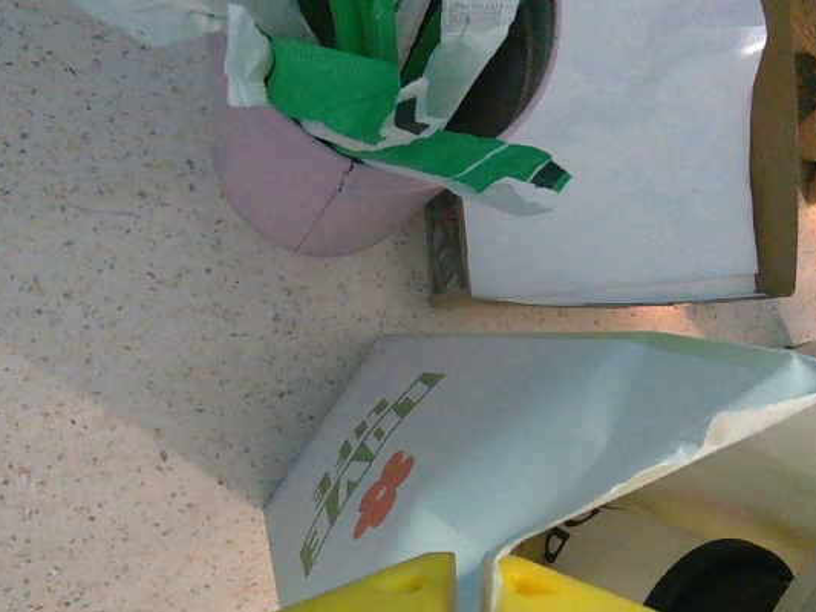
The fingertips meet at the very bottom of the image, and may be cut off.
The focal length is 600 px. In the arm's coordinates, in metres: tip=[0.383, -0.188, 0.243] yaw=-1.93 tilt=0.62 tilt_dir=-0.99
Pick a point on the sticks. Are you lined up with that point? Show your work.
Sticks: pixel (377, 28)
Where the gripper would land if lowered straight down: (398, 526)
Offset right in the image ≈ -0.008 m
Offset up in the image ≈ 0.103 m
Image right, in the arm's axes = (cos(yaw), sin(yaw)) = (cos(-1.93), sin(-1.93)) = (-0.352, -0.936)
Image up, in the arm's axes = (-sin(yaw), cos(yaw)) = (0.936, -0.352)
Move = offset right · image right + offset up · image up = -0.008 · (-0.352, -0.936) + 0.103 · (0.936, -0.352) = (0.099, -0.029) m
Goal = tip + move = (0.383, -0.188) + (0.099, -0.029) = (0.482, -0.217) m
Distance to move = √(0.099² + (-0.029)²) = 0.103 m
Lined up (within 0.02 m)? 0.103 ≥ 0.02, so no
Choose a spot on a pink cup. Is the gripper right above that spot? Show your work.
Pink cup: pixel (299, 199)
Where the gripper would land if lowered straight down: (398, 526)
Offset right in the image ≈ -0.011 m
Offset up in the image ≈ 0.094 m
Image right, in the arm's axes = (cos(yaw), sin(yaw)) = (cos(-1.93), sin(-1.93)) = (-0.352, -0.936)
Image up, in the arm's axes = (-sin(yaw), cos(yaw)) = (0.936, -0.352)
Move = offset right · image right + offset up · image up = -0.011 · (-0.352, -0.936) + 0.094 · (0.936, -0.352) = (0.092, -0.023) m
Goal = tip + move = (0.383, -0.188) + (0.092, -0.023) = (0.475, -0.211) m
Distance to move = √(0.092² + (-0.023)²) = 0.095 m
Lined up (within 0.02 m)? 0.095 ≥ 0.02, so no
